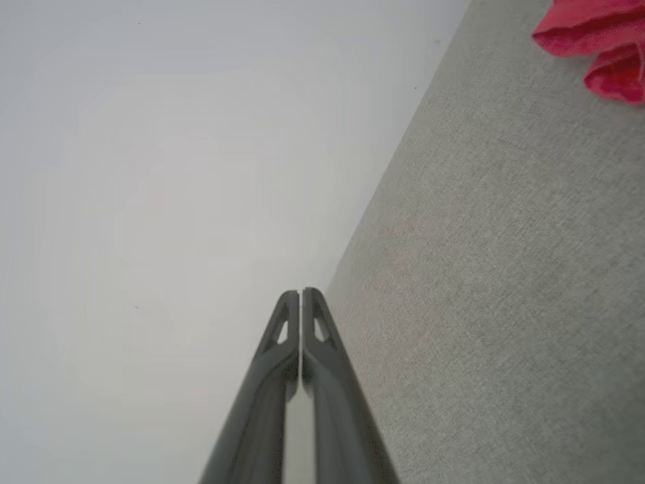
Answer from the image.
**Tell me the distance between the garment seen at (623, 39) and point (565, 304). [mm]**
Approximately 117 millimeters.

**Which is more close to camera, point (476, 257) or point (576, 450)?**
Point (576, 450).

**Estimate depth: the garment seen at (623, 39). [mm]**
Approximately 142 millimeters.

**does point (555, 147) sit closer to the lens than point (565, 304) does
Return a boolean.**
False

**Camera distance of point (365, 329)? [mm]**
Approximately 345 millimeters.

